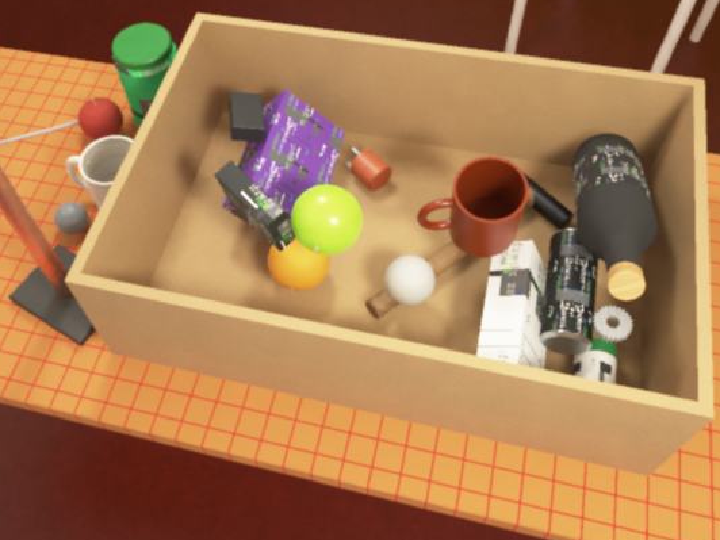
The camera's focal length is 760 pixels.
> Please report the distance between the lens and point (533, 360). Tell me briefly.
32.0 inches from the camera.
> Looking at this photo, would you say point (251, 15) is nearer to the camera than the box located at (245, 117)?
No.
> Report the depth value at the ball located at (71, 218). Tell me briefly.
Maybe 36.5 inches.
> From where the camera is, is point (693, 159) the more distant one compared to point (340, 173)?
No.
